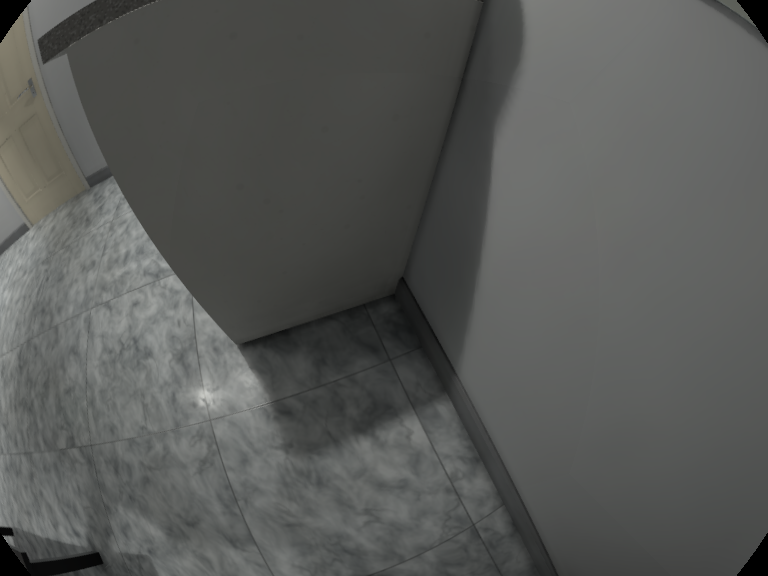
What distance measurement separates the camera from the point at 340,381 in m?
0.777

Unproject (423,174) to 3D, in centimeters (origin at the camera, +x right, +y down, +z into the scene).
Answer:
(8.3, -23.9, 54.1)

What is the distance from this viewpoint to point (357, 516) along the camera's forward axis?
56.6 centimetres

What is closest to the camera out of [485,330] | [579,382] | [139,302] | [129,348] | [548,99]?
[548,99]

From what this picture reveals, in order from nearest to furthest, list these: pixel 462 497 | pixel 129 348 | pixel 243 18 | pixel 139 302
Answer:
pixel 243 18
pixel 462 497
pixel 129 348
pixel 139 302

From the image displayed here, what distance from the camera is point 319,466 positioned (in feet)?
2.078

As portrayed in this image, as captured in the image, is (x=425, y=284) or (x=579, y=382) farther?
(x=425, y=284)

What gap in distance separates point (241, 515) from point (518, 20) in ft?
3.960

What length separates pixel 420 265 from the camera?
750 mm

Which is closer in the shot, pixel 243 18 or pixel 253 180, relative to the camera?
pixel 243 18

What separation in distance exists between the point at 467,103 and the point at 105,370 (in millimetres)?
1376

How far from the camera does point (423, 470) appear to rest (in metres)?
0.659

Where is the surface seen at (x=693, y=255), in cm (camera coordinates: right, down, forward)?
(32.0, -3.4, 15.0)

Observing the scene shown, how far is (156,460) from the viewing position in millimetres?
525

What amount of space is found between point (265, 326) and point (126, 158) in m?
0.616

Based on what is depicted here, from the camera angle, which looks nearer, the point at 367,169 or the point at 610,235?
the point at 610,235

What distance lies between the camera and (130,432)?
542 millimetres

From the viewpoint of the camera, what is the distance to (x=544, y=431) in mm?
435

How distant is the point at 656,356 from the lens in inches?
8.32

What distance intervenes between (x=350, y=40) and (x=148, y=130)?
11.68 inches

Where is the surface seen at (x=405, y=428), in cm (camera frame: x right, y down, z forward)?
(6.2, 40.7, 72.3)

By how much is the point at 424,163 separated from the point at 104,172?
2316 mm

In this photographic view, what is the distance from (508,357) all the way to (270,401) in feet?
2.133
